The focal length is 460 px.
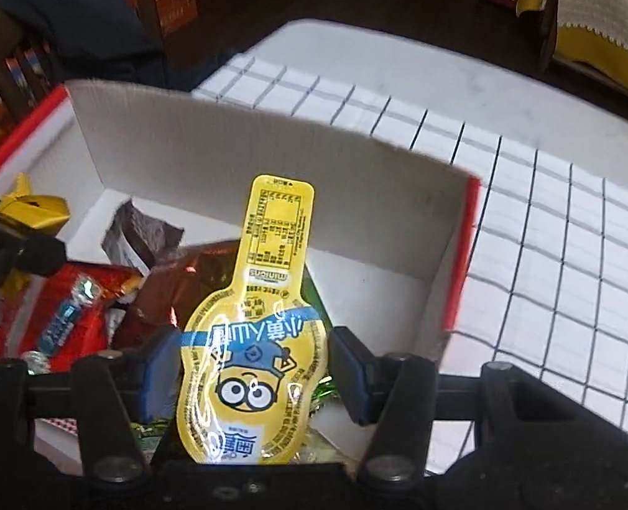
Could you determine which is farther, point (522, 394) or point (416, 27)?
point (416, 27)

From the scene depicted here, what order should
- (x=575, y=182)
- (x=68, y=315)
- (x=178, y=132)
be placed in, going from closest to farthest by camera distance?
(x=68, y=315)
(x=178, y=132)
(x=575, y=182)

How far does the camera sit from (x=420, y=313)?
30.1cm

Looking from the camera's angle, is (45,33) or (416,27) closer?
(45,33)

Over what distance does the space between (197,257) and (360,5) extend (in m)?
2.11

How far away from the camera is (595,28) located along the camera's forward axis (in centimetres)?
140.7

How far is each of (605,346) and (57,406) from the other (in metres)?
0.34

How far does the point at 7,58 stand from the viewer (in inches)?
22.45

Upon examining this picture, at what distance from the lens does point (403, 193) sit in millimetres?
256

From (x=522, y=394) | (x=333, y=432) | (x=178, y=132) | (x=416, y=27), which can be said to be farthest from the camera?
(x=416, y=27)

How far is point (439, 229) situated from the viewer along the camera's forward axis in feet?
0.87

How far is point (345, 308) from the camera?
30.3cm

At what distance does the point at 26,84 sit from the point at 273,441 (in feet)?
2.68

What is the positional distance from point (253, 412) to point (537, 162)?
0.36 m

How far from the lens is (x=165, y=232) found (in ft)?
1.05

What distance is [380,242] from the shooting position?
297 mm

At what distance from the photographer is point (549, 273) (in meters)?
0.33

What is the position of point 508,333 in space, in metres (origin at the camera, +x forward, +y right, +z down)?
(0.298, 0.135, 0.055)

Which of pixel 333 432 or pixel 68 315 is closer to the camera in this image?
pixel 68 315

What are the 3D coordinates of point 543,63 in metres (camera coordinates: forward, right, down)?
(1.663, 0.993, -0.779)

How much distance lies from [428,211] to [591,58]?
1817 mm

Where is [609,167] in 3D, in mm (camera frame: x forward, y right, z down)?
(394, 302, -82)

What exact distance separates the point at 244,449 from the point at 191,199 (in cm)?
23.1
